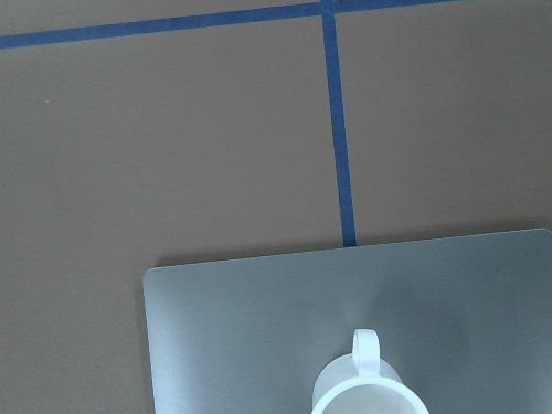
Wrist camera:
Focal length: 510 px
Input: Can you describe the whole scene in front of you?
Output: I see a plain greyish-brown surface marked with blue lines, one running across the top and another coming down from it. A flat, silvery-grey panel with rounded corners lies on the surface in the lower part of the view. A white cup is at the bottom edge, partly cut off, with its handle pointing up towards the top of the picture.
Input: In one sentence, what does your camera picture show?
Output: It shows a white cup and a flat, silvery-grey panel on a greyish-brown surface with blue lines on it.
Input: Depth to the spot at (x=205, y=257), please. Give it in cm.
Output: About 40.6 cm.
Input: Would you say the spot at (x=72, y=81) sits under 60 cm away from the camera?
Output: Yes.
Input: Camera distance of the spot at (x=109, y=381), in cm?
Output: About 41.2 cm.
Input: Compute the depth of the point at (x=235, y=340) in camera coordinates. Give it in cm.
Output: About 40.1 cm.
